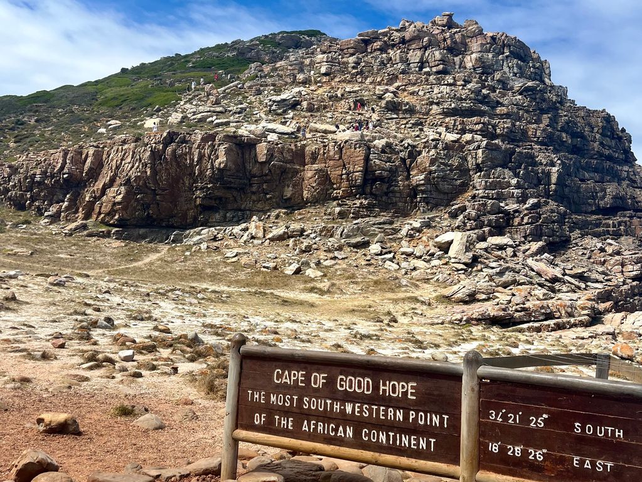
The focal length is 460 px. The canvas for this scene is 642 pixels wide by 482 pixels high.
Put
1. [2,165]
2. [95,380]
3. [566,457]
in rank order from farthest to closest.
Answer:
[2,165] > [95,380] > [566,457]

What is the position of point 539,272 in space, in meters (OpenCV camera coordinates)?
(16.53, 2.40, 34.97)

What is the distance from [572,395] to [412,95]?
62.3 metres

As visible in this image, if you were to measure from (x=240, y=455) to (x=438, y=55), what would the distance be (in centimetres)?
7175

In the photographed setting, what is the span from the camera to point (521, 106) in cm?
6450

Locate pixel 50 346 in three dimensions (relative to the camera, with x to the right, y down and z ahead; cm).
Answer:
(-658, 256, 1124)

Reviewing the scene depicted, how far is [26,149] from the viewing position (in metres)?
57.7

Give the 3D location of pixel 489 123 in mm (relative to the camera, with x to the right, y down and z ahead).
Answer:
(20604, -14361, 56375)

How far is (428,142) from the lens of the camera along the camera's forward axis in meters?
49.5

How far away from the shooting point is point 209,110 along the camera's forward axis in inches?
2265

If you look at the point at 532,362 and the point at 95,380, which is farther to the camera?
the point at 532,362

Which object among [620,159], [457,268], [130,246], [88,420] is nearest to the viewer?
[88,420]

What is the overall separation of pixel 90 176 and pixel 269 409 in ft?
170

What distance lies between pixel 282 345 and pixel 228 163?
3467 centimetres

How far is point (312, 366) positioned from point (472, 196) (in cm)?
4595

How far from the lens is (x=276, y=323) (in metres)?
19.9

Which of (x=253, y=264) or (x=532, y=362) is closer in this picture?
(x=532, y=362)

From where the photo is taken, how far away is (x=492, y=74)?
69.9m

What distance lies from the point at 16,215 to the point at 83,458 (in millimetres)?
52896

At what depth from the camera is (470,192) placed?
48.0m

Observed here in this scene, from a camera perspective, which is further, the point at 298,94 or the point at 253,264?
the point at 298,94

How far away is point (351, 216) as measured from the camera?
1777 inches

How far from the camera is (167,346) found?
12719 mm
